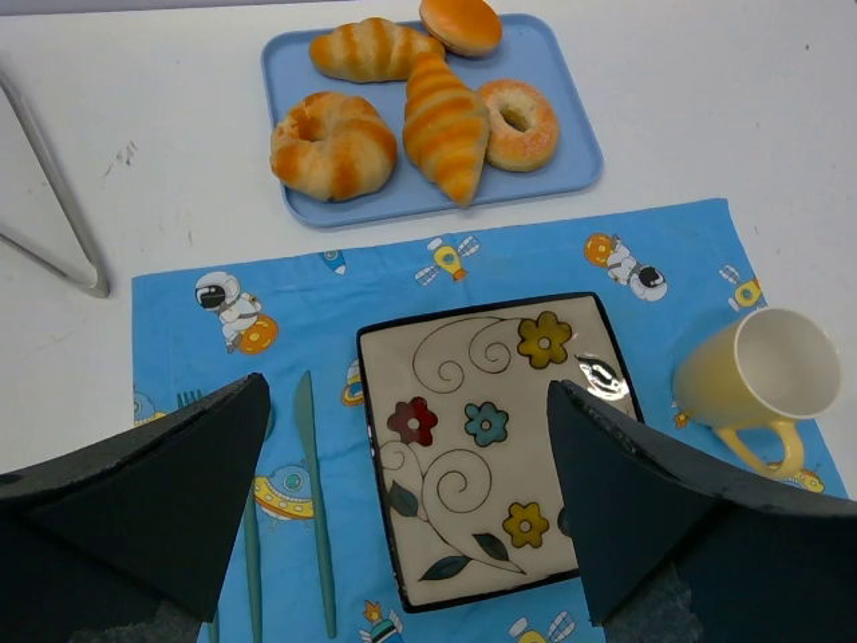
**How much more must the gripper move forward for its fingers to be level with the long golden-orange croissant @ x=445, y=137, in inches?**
12.7 inches

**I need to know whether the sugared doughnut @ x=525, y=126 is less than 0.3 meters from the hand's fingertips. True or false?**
false

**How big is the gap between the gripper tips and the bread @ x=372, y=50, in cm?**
44.7 centimeters

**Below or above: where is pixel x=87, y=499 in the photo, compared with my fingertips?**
below

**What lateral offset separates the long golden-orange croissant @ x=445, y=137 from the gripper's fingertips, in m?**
0.017 meters to the right

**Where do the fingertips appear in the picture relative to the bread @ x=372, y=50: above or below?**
below

